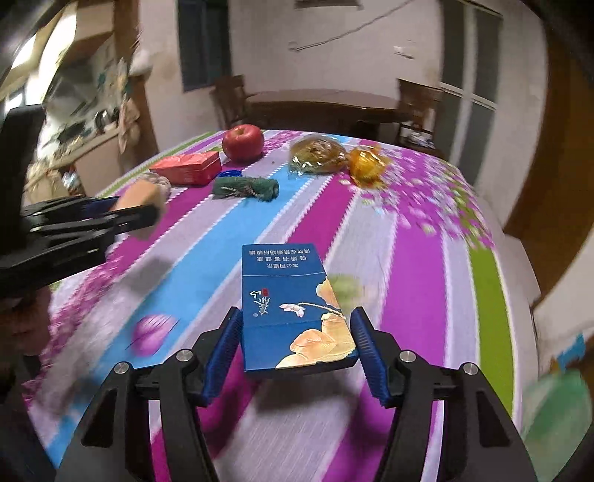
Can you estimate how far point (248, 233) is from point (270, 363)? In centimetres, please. 17.2
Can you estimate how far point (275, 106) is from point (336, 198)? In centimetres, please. 105.9
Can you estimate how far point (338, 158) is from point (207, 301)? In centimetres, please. 28.1
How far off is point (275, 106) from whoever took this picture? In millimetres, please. 1045
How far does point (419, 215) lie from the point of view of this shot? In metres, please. 0.264
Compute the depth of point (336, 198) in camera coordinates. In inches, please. 11.4
